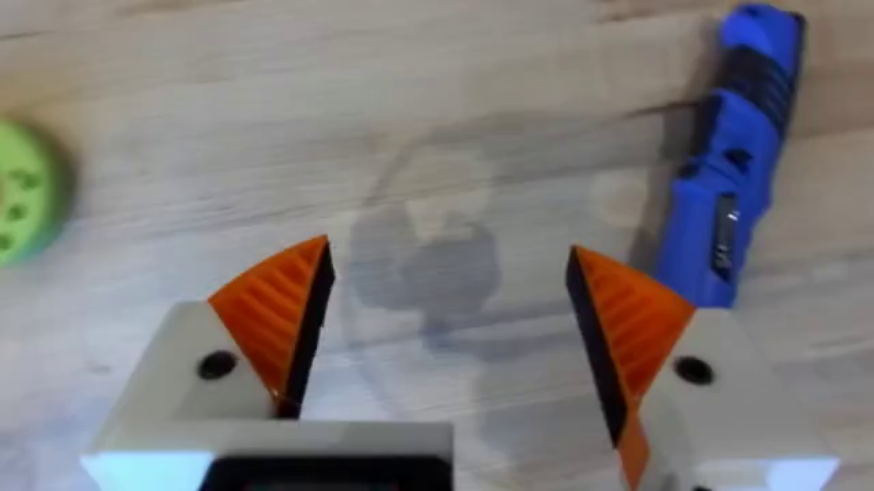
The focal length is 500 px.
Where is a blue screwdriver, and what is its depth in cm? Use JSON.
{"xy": [727, 169], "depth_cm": 27.6}
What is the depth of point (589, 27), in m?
0.308
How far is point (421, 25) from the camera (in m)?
0.306
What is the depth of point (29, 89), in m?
0.304
